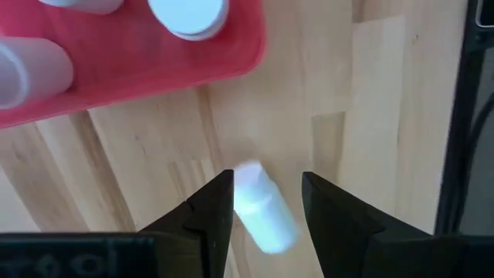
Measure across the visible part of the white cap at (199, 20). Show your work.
Actual span ≈ 3.3 cm
Edges: (159, 20), (225, 20)
Span in the image = 225 - 159 = 66 px
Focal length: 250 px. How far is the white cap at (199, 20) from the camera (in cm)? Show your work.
Distance = focal length · actual span / span in the image = 250 · 3.3 / 66 = 12.5 cm
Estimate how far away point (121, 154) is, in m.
0.221
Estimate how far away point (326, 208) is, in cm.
8.0
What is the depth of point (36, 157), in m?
0.216
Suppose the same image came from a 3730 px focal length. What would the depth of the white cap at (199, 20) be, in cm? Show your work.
Distance = focal length · actual span / span in the image = 3730 · 3.3 / 66 = 186.5 cm
